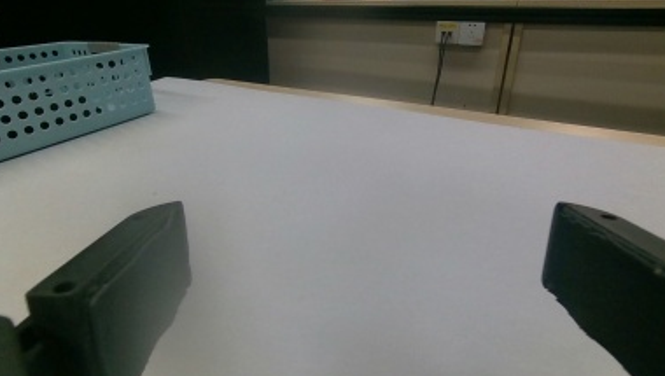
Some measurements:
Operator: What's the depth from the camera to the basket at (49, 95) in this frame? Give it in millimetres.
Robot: That's 392 millimetres.
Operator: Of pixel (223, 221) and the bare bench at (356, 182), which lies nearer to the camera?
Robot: It's pixel (223, 221).
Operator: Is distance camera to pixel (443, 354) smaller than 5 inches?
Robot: no
